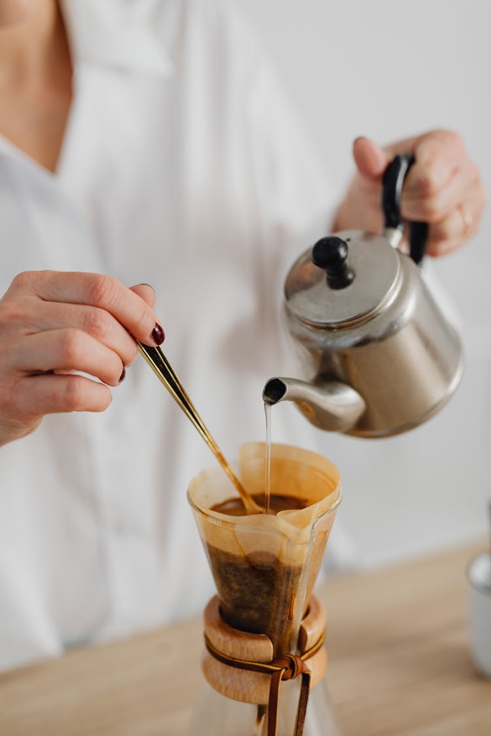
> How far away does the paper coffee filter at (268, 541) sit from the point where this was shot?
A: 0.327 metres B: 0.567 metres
B
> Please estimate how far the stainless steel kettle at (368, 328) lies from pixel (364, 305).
0.015 metres
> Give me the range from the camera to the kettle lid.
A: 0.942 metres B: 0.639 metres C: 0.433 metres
B
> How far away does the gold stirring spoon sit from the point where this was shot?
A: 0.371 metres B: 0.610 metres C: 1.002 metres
B
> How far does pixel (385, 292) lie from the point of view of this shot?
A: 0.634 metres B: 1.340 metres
A
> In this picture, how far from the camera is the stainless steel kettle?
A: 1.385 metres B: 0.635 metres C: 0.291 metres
B
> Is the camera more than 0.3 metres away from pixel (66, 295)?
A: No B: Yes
B
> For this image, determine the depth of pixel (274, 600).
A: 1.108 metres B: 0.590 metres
B
